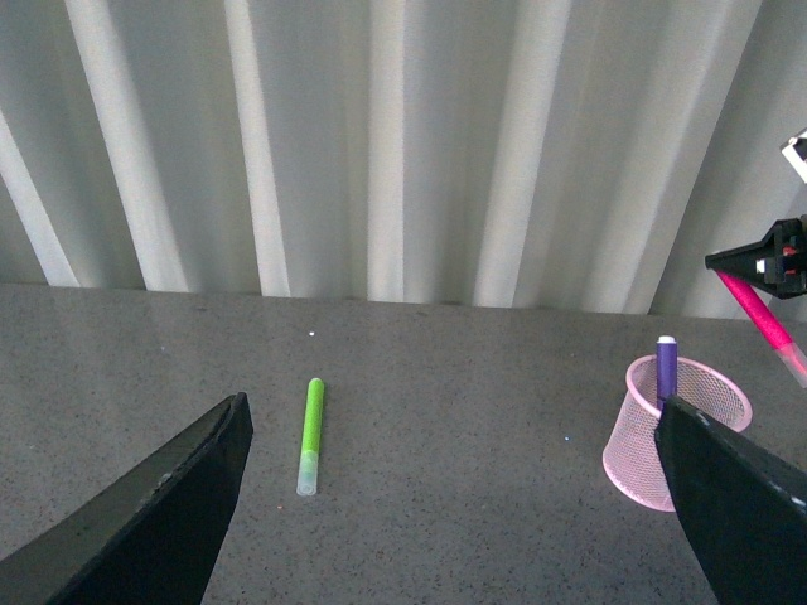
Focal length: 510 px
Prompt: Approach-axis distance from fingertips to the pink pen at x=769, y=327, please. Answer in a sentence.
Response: The approach depth from the fingertips to the pink pen at x=769, y=327 is about 213 millimetres.

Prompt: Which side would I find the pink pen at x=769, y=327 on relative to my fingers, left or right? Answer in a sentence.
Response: Measured against the claw, the pink pen at x=769, y=327 lies right.

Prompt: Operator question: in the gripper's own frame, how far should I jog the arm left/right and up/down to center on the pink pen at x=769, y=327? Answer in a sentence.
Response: To center the pink pen at x=769, y=327 on the tool axis, the gripper moves 244 millimetres right and 112 millimetres down.

